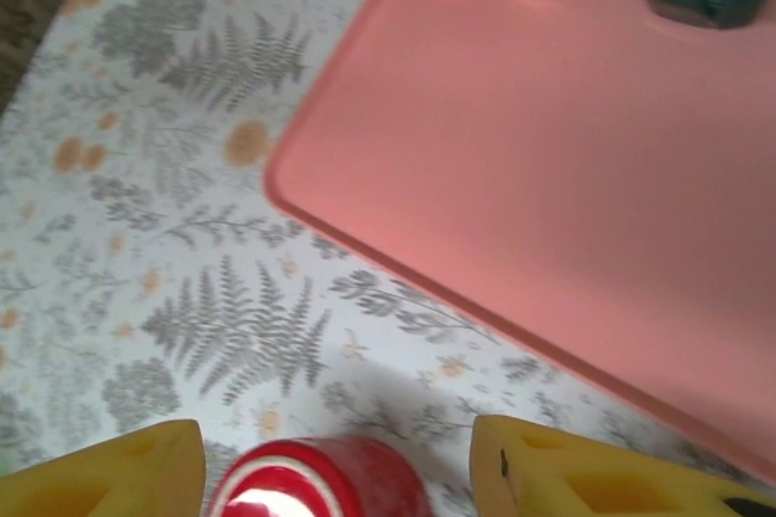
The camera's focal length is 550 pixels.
Side offset from my fingertips to the red mug seen at (312, 516)? -> The arm's lateral step to align the jaws with the red mug seen at (312, 516) is 0.008 m left.
Along the approach axis only, how far from the fingertips to the red mug seen at (312, 516)? -> Along the gripper's pointing direction, the red mug seen at (312, 516) lies ahead of the fingertips by 0.085 m.
